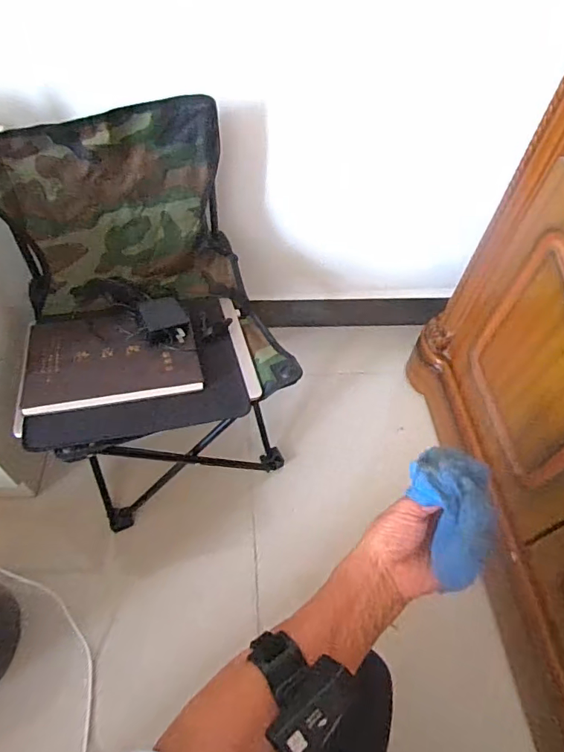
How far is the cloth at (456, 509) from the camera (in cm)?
45.1
